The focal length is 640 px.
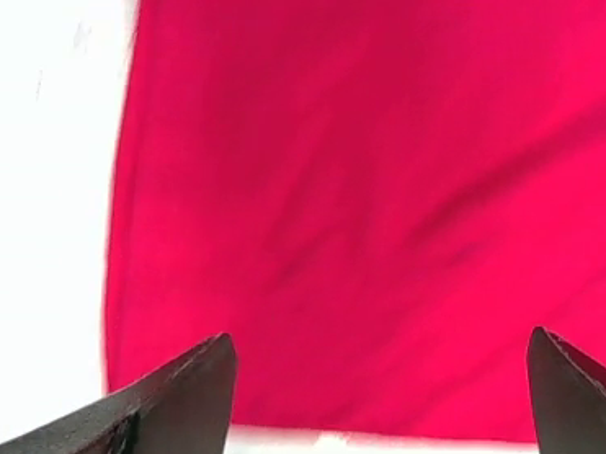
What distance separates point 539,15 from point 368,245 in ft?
0.399

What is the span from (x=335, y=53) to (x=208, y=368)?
0.165 meters

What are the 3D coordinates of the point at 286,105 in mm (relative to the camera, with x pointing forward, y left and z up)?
(261, 6, 48)

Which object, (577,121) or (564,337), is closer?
(577,121)

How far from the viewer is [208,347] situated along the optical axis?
0.135m

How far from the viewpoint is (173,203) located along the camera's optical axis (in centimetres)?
26.4

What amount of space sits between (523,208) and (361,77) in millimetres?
94

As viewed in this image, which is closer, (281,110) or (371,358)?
(281,110)

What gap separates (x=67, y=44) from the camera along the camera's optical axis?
0.810 ft

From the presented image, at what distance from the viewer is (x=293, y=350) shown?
283 millimetres

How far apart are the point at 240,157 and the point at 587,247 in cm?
16.6

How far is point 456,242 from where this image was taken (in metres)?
0.282

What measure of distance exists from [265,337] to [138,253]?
63mm

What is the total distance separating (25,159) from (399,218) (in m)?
0.147

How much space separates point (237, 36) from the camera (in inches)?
9.95

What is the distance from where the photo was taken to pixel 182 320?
274mm

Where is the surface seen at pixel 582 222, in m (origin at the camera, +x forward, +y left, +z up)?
(0.288, -0.131, 0.002)

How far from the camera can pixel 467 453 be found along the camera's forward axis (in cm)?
31.0

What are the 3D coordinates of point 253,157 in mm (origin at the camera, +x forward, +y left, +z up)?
(263, 19, 27)

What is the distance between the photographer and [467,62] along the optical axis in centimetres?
26.5

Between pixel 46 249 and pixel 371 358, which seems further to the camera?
pixel 371 358
